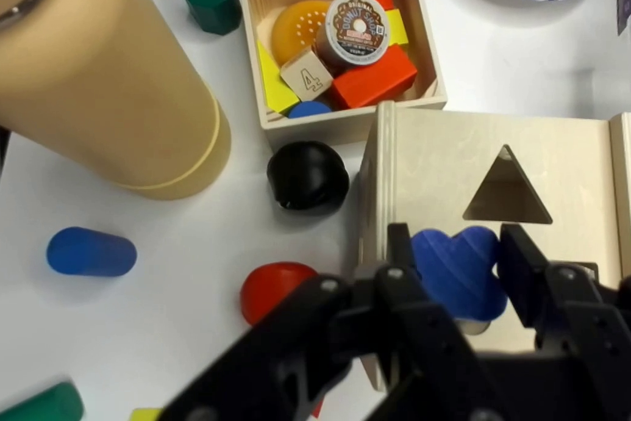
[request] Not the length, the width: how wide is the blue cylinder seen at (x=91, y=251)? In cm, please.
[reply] Around 2.9 centimetres, I'd say.
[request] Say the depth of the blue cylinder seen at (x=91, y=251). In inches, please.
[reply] Its depth is about 10.8 inches.
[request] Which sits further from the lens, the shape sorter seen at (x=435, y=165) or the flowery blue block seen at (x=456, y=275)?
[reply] The shape sorter is the farther one.
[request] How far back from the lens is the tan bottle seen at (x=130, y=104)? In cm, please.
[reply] Depth: 20.6 centimetres.
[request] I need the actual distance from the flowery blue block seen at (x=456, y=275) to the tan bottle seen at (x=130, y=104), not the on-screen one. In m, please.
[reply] Somewhere around 0.164 metres.
